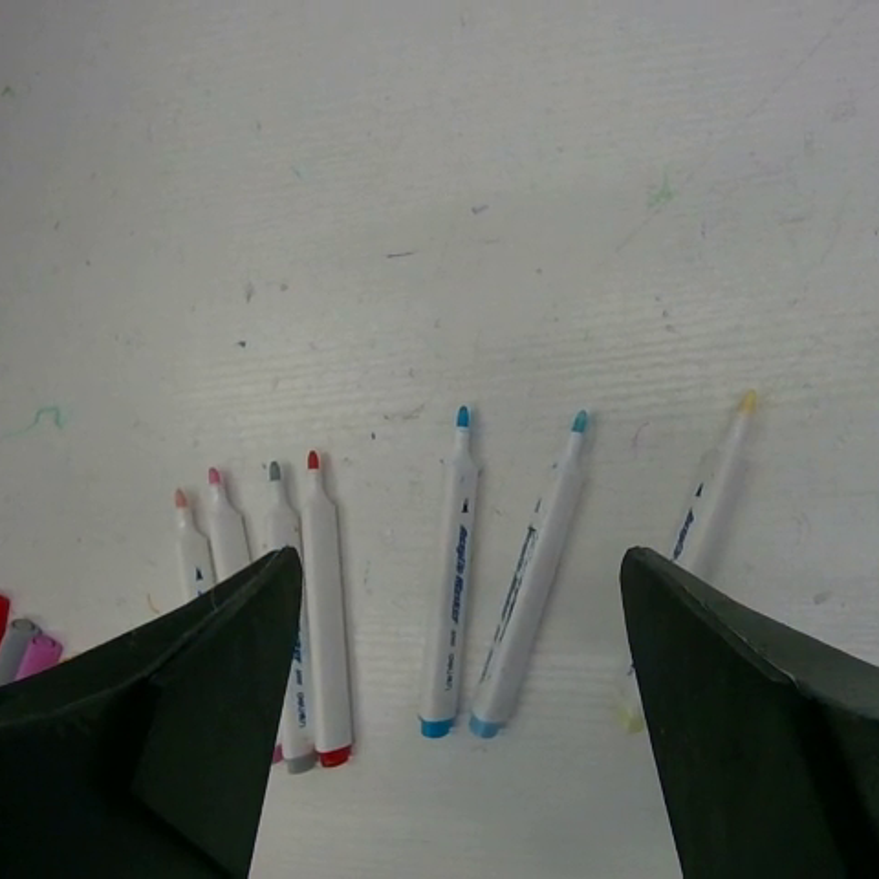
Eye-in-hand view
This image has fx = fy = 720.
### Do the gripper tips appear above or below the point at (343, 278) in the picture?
In the picture, the gripper tips are below the point at (343, 278).

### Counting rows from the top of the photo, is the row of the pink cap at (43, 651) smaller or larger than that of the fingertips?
The row number is larger for the pink cap at (43, 651).

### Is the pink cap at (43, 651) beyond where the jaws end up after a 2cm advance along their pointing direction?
yes

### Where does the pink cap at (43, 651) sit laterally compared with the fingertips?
Roughly 17.3cm left for the pink cap at (43, 651).

